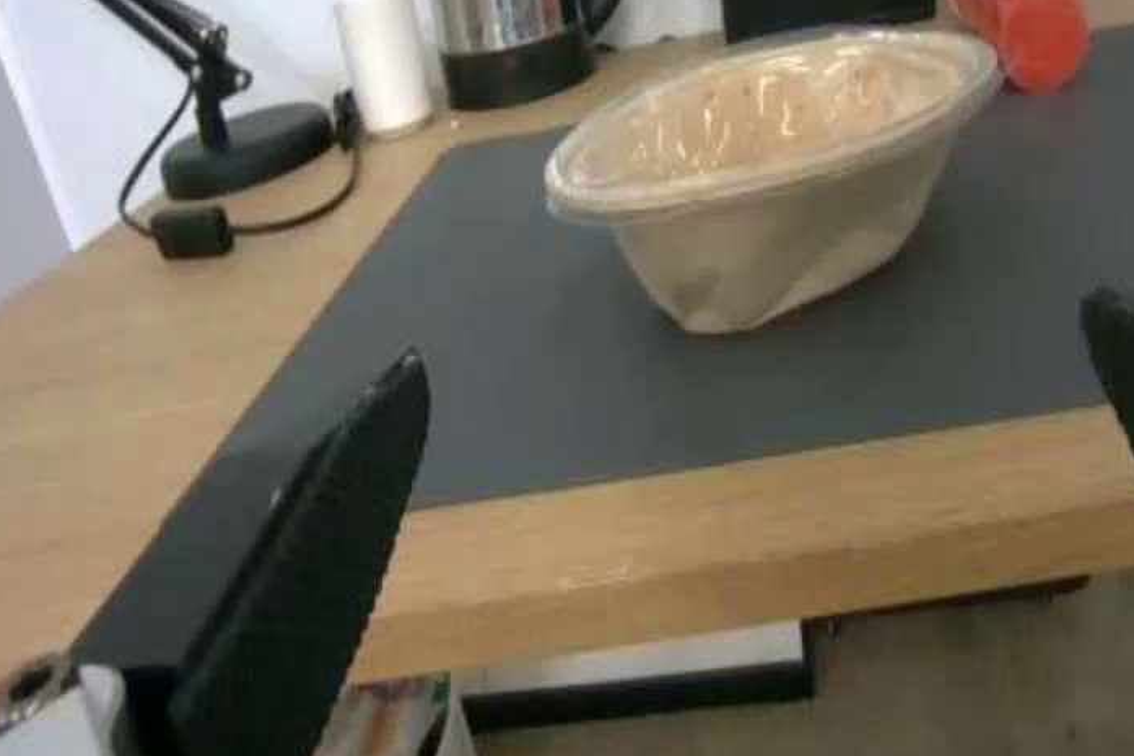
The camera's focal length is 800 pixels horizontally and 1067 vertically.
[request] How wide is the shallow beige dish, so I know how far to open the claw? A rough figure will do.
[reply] 0.17 m
